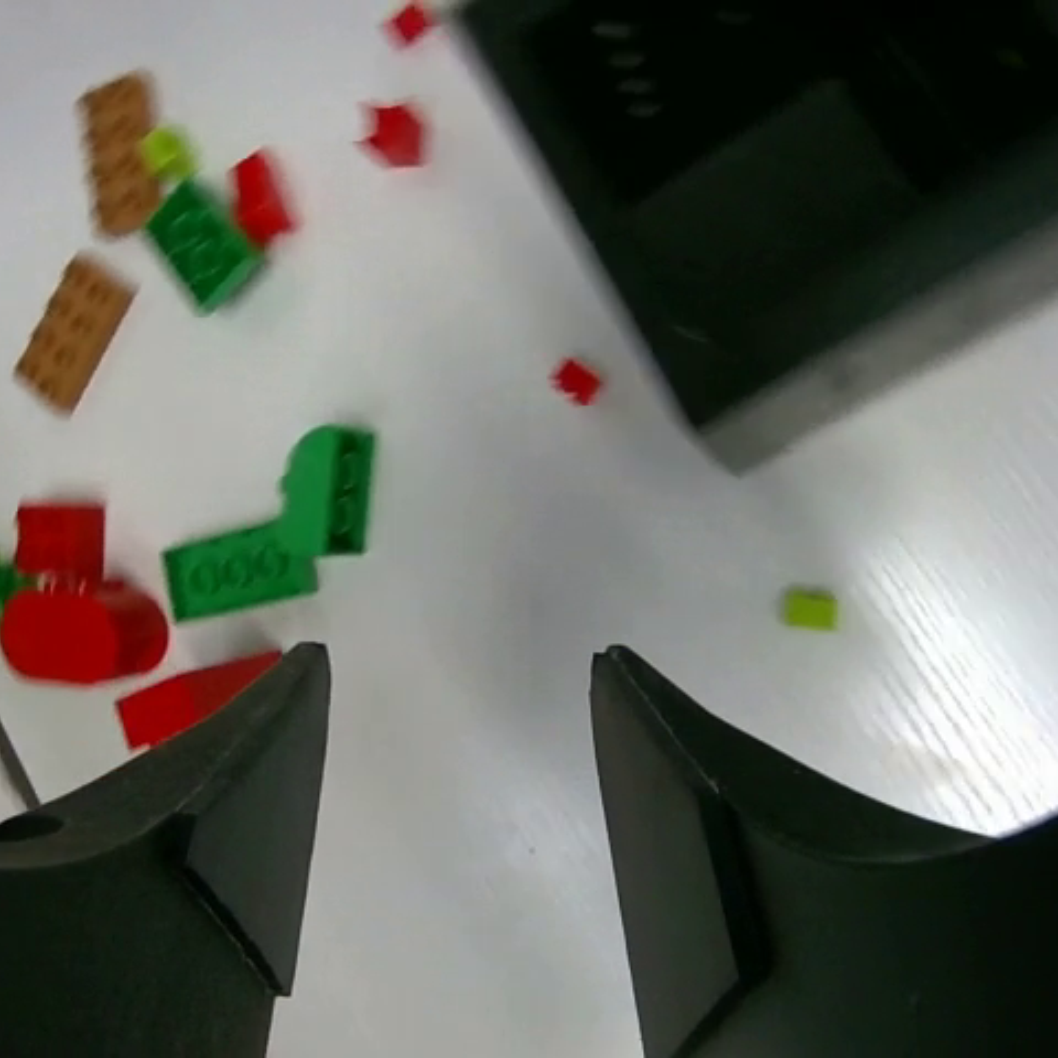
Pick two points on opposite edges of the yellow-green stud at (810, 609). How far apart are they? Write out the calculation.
Actual span ~ 1.7 cm
Opposite edges: (783, 606), (838, 612)
Span in the image = sqrt((838 - 783)**2 + (612 - 606)**2) = 55 px
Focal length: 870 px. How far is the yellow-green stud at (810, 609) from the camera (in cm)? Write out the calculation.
Distance = focal length * actual span / span in the image = 870 * 1.7 / 55 = 26.9 cm
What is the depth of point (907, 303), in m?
0.16
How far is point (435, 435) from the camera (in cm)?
32.5
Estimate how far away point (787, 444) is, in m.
0.27
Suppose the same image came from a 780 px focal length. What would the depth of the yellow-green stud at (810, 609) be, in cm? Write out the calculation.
Distance = focal length * actual span / span in the image = 780 * 1.7 / 55 = 24.1 cm
